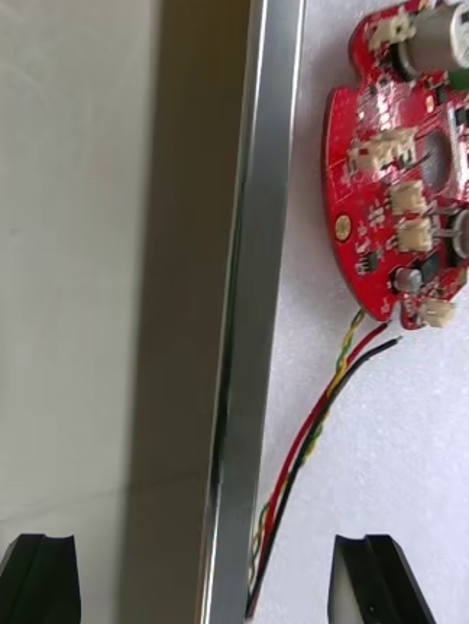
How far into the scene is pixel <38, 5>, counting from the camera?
0.111 m.
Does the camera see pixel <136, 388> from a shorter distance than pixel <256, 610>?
Yes.
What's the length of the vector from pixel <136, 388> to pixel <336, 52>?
0.106 m.
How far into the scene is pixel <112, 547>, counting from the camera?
0.150 m.
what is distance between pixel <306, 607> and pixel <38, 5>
0.192 m.
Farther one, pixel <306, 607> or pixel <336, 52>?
Pixel <306, 607>.
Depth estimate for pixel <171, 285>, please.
0.144 m.
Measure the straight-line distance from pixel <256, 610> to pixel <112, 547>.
0.057 m.
